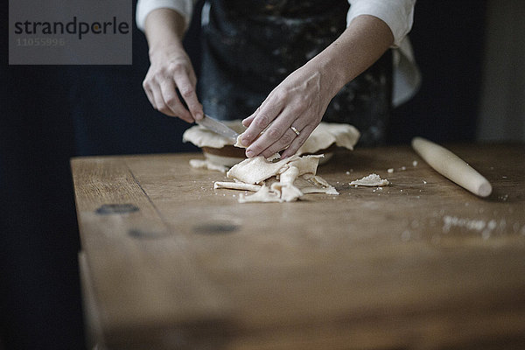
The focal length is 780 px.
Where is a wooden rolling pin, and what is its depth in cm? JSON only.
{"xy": [451, 166], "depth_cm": 130.2}
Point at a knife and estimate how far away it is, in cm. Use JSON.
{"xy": [218, 128], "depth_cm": 141.2}
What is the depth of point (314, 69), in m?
1.278
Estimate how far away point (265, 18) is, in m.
1.656
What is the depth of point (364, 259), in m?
0.987
